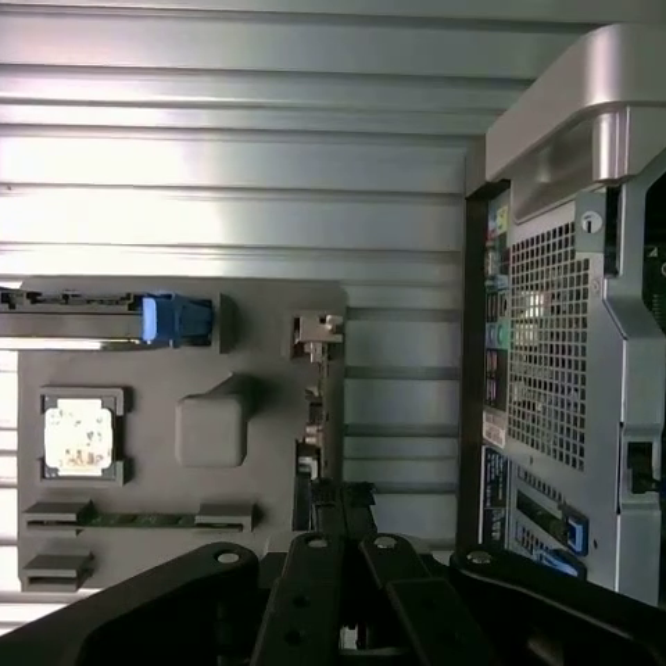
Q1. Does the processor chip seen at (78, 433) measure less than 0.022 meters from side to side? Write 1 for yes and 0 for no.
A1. 0

